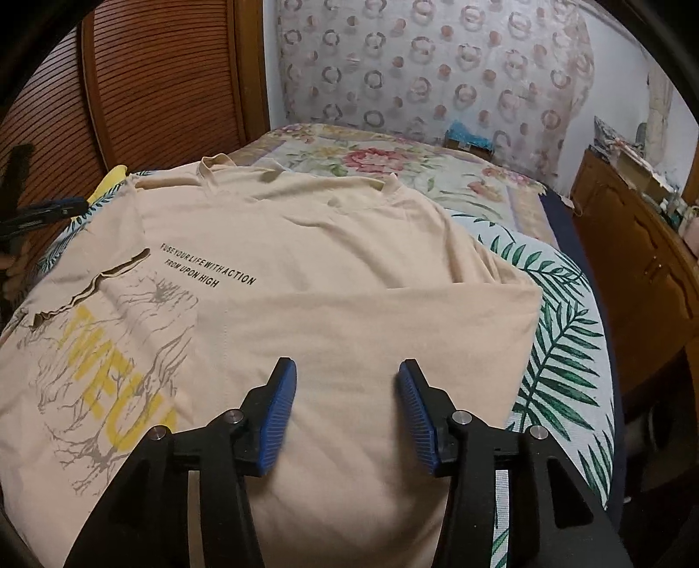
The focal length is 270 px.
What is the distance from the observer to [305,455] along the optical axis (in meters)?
0.095

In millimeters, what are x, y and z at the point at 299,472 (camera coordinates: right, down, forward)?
(-19, 69, 90)

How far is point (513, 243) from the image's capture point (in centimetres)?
20.1

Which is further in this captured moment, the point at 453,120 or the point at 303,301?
the point at 453,120

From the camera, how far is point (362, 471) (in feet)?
0.303

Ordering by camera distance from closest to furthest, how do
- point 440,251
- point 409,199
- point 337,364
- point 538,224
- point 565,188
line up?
point 337,364
point 440,251
point 409,199
point 538,224
point 565,188

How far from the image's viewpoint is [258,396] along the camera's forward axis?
0.090 metres

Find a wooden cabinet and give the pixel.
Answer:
(647,271)

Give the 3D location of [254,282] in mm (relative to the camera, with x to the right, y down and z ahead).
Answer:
(-59, -10, 164)

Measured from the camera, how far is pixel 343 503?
0.084 m

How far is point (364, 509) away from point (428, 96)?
6.476 feet

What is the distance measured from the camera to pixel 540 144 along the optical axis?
1.237 m

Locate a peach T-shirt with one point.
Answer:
(306,271)

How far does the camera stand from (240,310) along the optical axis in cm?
15.1

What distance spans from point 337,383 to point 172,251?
19.1 centimetres

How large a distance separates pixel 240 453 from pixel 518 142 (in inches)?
78.93

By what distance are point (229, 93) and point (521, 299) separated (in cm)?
133.0

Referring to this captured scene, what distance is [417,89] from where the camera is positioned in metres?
1.360

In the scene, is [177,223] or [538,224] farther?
[538,224]
